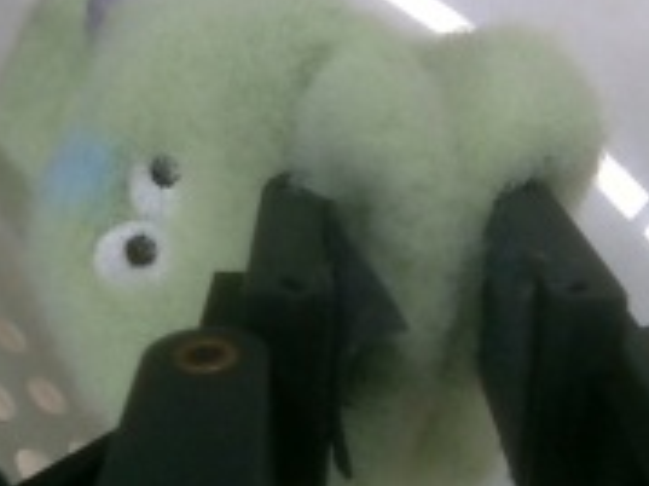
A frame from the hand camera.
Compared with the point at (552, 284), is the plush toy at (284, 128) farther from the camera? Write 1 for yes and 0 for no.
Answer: 1
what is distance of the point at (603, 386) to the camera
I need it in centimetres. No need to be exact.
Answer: I'd estimate 7 centimetres.
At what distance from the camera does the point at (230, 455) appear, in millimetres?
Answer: Its depth is about 55 millimetres.
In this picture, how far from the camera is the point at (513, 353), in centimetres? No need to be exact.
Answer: Maybe 8 centimetres.
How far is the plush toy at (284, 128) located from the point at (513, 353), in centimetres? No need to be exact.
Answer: About 4 centimetres.
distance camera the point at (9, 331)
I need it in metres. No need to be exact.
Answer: It's roughly 0.17 metres from the lens.
